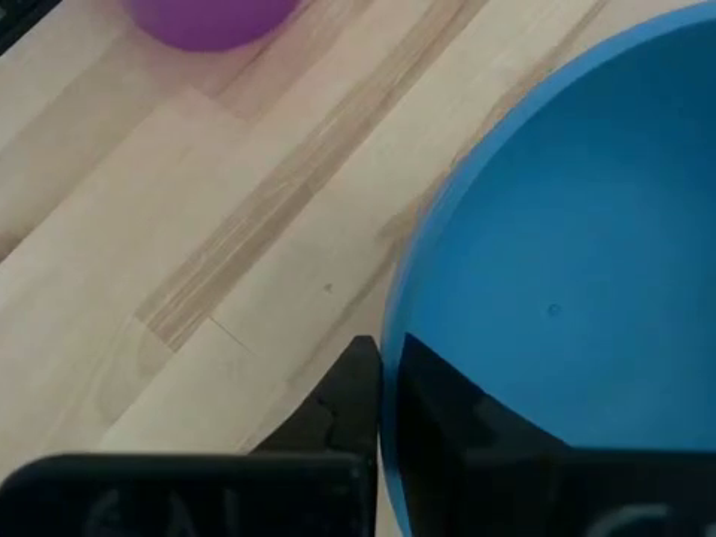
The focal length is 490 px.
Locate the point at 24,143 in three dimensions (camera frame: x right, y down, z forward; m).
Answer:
(-0.170, -0.063, 0.233)

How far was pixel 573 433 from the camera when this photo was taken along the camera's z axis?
145mm

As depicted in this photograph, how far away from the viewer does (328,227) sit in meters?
0.22

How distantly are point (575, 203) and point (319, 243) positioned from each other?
112 millimetres

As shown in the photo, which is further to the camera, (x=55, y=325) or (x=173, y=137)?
(x=173, y=137)

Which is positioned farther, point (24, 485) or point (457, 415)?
point (457, 415)

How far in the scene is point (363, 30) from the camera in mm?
248

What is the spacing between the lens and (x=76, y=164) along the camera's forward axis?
0.751 ft

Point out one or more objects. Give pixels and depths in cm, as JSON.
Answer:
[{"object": "hollow", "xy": [594, 284], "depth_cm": 14.4}]

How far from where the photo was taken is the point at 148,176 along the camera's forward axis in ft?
0.74

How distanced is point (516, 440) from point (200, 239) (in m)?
0.18

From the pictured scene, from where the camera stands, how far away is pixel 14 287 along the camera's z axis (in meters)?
0.21

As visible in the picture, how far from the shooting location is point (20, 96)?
0.24 metres

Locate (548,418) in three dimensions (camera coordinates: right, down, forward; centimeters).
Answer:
(5.5, 4.4, 14.4)

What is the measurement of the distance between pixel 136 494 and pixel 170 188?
8.31 inches

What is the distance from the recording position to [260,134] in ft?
0.76

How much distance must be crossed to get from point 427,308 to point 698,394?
0.304 ft

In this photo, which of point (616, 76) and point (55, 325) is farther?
point (55, 325)
